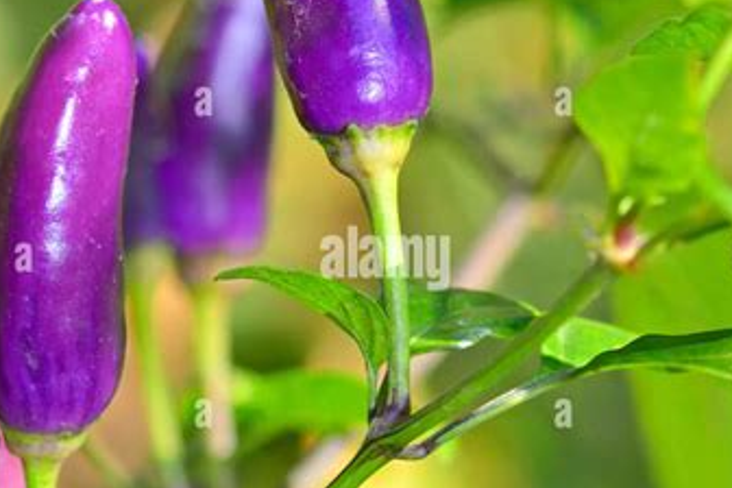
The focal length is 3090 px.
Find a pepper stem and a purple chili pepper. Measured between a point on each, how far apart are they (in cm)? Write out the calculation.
Pepper stem: pixel (384, 221), depth: about 21.4 cm
Purple chili pepper: pixel (55, 232), depth: about 21.1 cm
Gap in the image plane: about 2.2 cm
Depth gap = 21.4 - 21.1 = 0.3 cm
Distance = sqrt(gap in the image plane^2 + depth gap^2) = sqrt(2.2^2 + 0.3^2) = 2.2 cm
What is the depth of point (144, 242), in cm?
27.7
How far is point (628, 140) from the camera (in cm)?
19.9
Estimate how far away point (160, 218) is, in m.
0.274
